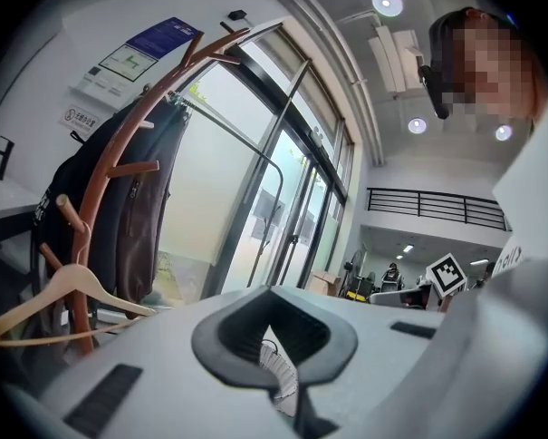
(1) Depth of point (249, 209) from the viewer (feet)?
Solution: 4.2
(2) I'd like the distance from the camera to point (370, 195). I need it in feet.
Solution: 12.5
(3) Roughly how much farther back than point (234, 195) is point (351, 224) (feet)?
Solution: 5.4
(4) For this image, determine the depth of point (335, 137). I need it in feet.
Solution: 9.0
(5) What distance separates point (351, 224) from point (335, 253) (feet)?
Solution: 2.5
